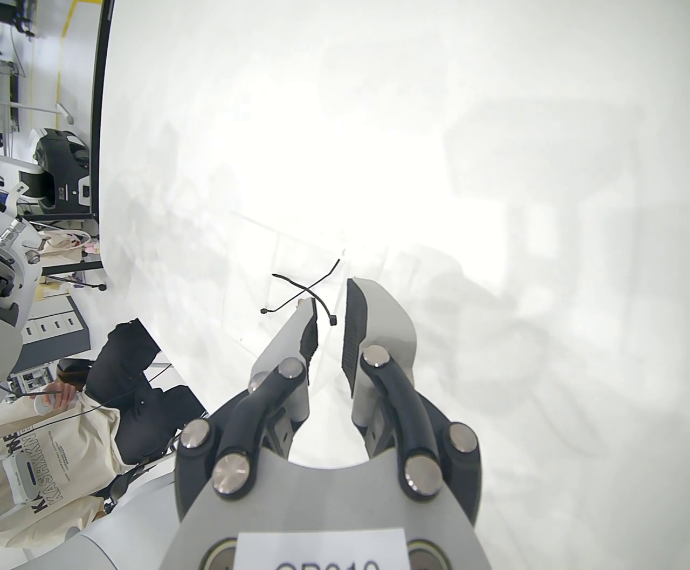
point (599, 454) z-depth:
11.8 cm
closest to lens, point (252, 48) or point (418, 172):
point (418, 172)
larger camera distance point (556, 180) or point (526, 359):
point (526, 359)
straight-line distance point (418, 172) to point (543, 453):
16.6 cm
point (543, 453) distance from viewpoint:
13.3 cm
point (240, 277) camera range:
23.9 cm
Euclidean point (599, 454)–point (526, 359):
5.9 cm
